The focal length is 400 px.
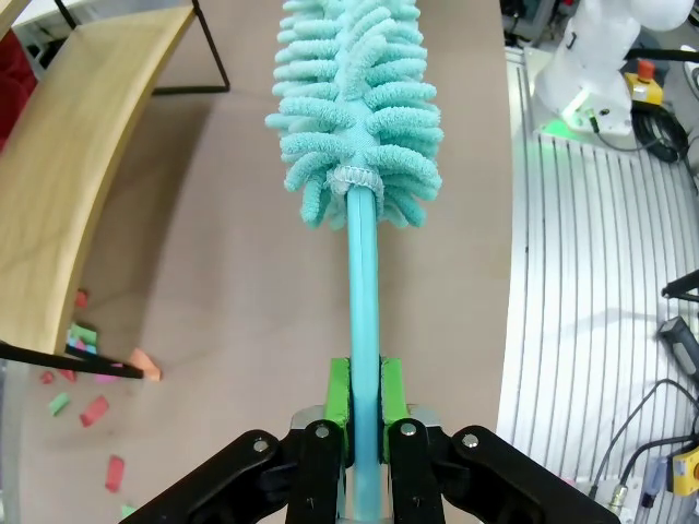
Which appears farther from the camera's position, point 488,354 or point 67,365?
point 488,354

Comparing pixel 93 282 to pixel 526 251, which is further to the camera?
pixel 526 251

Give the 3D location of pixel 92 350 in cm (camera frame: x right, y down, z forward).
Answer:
(-32.3, 10.1, 40.6)

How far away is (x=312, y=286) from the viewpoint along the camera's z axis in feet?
1.407

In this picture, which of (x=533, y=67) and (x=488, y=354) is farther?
(x=533, y=67)

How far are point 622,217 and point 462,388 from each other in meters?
0.479

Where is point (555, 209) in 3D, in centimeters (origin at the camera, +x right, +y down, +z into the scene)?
(33.9, -10.1, 60.7)

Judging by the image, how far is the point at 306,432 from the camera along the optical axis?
106 millimetres

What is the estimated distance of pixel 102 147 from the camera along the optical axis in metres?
0.300

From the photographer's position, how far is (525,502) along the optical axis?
0.253 feet

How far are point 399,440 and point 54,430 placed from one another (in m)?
0.515

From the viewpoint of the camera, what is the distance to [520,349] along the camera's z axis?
54.2 cm

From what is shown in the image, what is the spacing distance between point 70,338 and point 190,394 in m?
0.189

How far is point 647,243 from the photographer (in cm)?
58.7

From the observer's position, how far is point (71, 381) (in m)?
0.397

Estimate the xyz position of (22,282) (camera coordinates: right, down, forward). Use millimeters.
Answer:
(-298, 12, 266)

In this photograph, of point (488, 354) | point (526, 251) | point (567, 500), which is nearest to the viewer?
point (567, 500)

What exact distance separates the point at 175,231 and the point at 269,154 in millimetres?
152

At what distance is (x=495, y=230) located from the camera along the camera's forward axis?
17.47 inches

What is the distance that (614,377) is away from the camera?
0.521m

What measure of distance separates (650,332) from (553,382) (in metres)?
0.219

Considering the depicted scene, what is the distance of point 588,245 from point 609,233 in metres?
0.059

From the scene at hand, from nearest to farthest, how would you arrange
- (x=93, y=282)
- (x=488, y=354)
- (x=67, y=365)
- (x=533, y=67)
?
(x=67, y=365) < (x=488, y=354) < (x=93, y=282) < (x=533, y=67)
